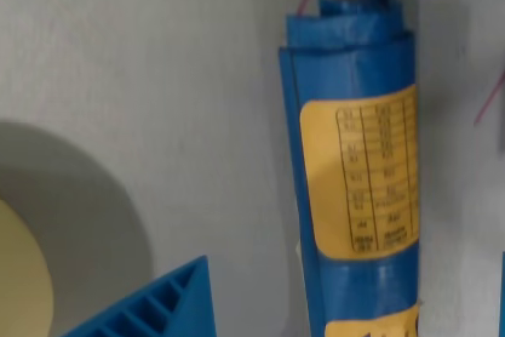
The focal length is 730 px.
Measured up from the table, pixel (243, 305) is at 0.0 cm.
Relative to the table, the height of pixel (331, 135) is 3.0 cm.
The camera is 23.1 cm above the table.
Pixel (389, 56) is 3.0 cm above the table.
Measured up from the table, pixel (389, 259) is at 2.9 cm.
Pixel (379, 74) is 3.1 cm above the table.
